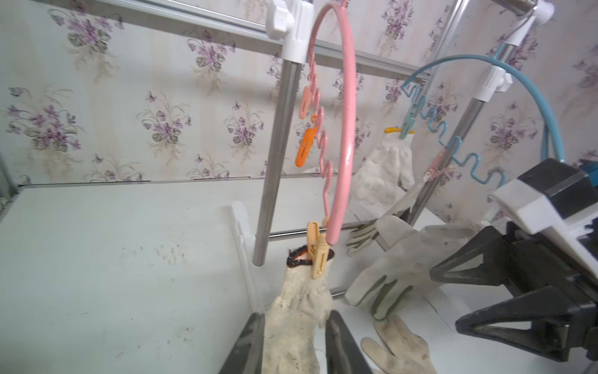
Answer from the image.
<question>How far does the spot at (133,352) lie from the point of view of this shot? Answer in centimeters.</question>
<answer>It's about 31.0 cm away.</answer>
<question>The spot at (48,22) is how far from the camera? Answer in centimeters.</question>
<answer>About 41.6 cm.</answer>
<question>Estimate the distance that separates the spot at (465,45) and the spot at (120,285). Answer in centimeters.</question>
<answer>Close to 112.7 cm.</answer>
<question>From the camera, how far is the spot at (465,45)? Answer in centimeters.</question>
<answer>Maybe 79.6 cm.</answer>
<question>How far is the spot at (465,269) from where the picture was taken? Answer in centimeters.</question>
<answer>Close to 26.1 cm.</answer>
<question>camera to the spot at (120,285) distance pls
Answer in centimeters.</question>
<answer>Looks like 37.7 cm.</answer>
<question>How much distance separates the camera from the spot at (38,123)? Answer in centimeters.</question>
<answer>Depth: 47.5 cm.</answer>
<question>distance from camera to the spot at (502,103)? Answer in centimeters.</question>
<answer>That's 71.8 cm.</answer>
